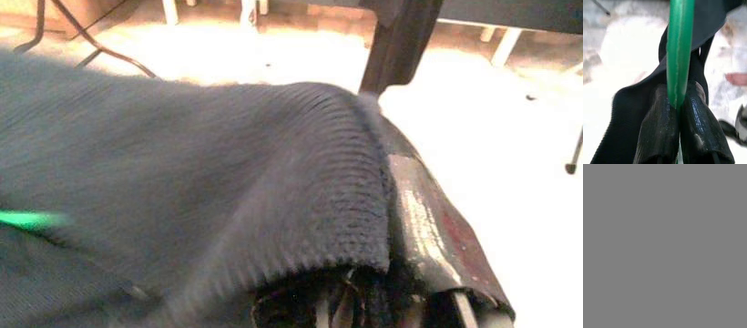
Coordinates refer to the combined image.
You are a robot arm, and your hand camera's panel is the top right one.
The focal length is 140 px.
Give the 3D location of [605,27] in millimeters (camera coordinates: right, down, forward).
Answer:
(-500, -454, 1142)

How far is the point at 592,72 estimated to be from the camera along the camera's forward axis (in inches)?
38.10

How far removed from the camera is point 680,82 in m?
0.063

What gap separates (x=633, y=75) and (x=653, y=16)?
0.566 m

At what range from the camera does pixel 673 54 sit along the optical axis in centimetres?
5.8

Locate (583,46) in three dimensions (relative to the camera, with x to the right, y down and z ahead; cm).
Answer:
(-64.2, -27.5, 107.5)

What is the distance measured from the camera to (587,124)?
2.680 feet

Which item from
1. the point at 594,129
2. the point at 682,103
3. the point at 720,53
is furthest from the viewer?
the point at 720,53

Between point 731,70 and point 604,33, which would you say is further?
point 604,33

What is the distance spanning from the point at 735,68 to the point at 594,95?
3.126ft

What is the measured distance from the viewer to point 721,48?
39.14 inches

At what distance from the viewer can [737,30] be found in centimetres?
105.4

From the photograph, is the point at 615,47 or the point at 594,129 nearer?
the point at 594,129

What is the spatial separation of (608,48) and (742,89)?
38.60 inches

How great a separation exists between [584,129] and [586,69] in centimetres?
42.1

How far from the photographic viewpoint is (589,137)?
0.784 metres

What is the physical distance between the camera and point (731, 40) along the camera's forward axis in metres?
1.020

